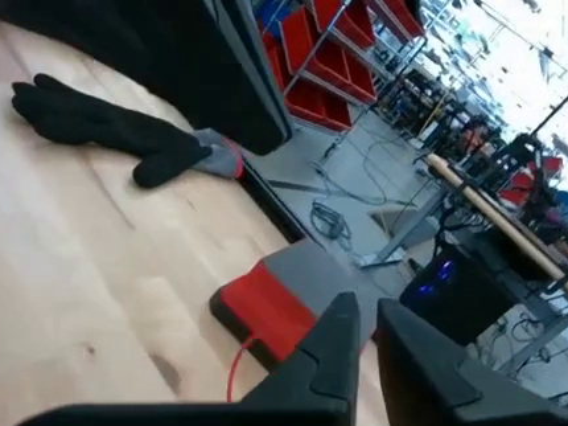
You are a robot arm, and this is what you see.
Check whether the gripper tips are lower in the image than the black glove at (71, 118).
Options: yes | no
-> yes
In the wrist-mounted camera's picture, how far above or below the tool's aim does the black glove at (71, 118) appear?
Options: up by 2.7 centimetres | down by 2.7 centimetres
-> up by 2.7 centimetres
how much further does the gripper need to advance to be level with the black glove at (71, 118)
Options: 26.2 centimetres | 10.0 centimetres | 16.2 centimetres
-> 26.2 centimetres
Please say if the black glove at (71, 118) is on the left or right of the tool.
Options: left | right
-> left
